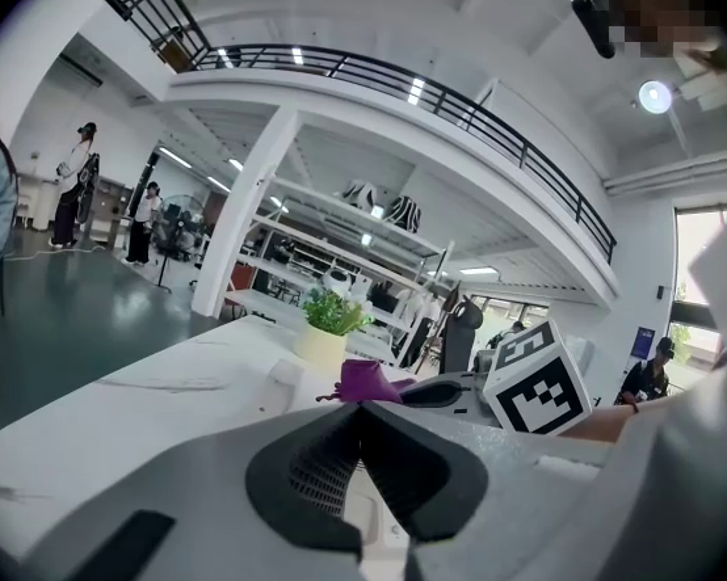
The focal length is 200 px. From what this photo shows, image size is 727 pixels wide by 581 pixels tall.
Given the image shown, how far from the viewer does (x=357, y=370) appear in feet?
0.768

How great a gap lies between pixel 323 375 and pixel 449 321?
2.731 ft

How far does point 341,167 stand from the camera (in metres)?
3.020

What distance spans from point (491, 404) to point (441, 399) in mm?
98

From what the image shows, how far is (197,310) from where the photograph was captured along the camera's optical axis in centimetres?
172.5

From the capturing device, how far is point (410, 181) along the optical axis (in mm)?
2519

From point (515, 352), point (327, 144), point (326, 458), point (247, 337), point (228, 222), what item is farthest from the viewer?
point (327, 144)

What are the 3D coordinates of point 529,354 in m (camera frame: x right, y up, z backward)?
(0.122, -0.046, -0.116)

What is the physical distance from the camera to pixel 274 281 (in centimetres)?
314.6

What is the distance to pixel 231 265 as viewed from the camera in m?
1.841

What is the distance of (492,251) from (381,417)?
12.720 feet

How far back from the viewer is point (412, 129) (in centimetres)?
164.6

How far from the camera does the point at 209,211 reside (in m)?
3.949

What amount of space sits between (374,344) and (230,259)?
1832 millimetres

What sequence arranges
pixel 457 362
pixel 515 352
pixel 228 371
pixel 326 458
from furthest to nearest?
1. pixel 457 362
2. pixel 228 371
3. pixel 515 352
4. pixel 326 458

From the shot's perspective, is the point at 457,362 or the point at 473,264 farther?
the point at 473,264

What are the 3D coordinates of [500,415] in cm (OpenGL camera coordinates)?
(9.9, -8.8, -11.0)

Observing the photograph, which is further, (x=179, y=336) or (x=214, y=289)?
(x=214, y=289)

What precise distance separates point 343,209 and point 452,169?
1148mm

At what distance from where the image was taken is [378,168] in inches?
105.67

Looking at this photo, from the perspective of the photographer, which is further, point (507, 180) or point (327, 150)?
point (327, 150)

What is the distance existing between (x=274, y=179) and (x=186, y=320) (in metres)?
1.717

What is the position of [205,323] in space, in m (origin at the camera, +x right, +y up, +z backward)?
(-1.663, -0.329, -1.726)
